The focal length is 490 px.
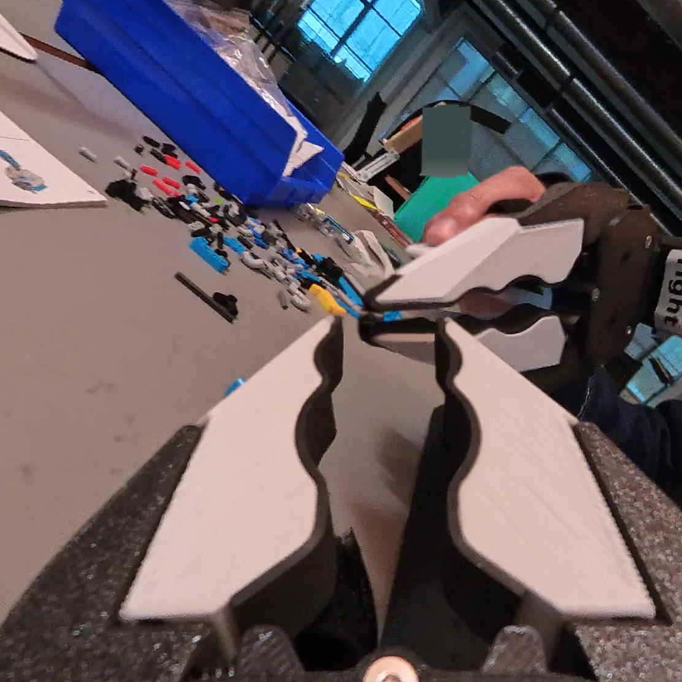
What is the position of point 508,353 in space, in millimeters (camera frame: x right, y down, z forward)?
(69, 6, 192)

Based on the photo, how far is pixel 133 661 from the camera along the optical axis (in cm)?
5.8

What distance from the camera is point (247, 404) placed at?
100 mm

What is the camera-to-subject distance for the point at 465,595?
7.1 centimetres

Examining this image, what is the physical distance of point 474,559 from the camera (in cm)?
6.6

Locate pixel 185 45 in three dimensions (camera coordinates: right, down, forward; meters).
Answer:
(-0.151, -0.295, 0.538)

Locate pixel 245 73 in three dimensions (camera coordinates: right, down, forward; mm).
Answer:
(-107, -315, 625)

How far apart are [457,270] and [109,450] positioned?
0.505 ft

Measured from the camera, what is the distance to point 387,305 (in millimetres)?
161

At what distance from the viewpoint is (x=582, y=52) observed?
15.235 feet

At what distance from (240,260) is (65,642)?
0.41 meters

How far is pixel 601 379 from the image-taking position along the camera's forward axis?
0.35 m

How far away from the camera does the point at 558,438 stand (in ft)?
0.28

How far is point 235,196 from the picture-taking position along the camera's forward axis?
572mm

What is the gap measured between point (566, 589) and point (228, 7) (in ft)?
2.05
